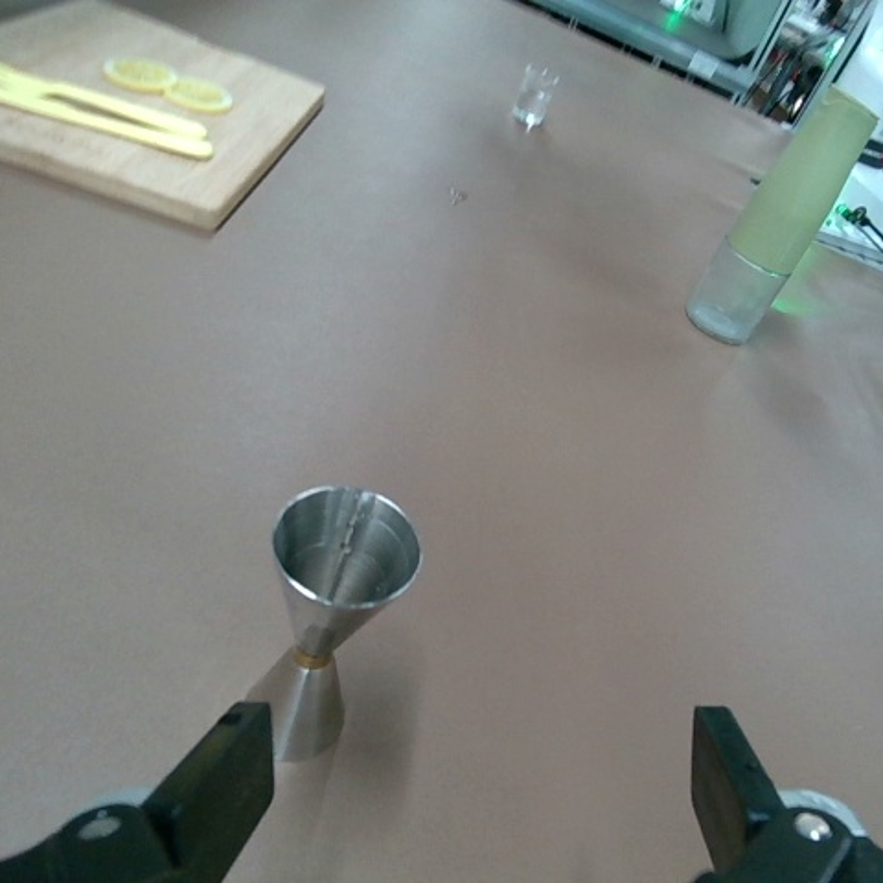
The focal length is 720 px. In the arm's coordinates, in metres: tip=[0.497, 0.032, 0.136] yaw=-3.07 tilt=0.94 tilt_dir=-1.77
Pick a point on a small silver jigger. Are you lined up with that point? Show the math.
Small silver jigger: at (346, 543)
Where the gripper would land if it went straight down: below the picture
Offset right in the picture: about -0.038 m
Offset up in the picture: about 0.078 m
Picture right, in the arm's axes = (cos(yaw), sin(yaw)) = (cos(-3.07), sin(-3.07)) = (-0.997, -0.072)
Picture up, in the arm's axes = (-sin(yaw), cos(yaw)) = (0.072, -0.997)
Move = offset right * picture right + offset up * picture up = -0.038 * (-0.997, -0.072) + 0.078 * (0.072, -0.997) = (0.044, -0.075) m
Target = tip + move = (0.497, 0.032) + (0.044, -0.075) = (0.541, -0.043) m
Length of the move = sqrt(0.044^2 + (-0.075)^2) = 0.087 m
Lined up (within 0.02 m)? 0.087 >= 0.02, so no
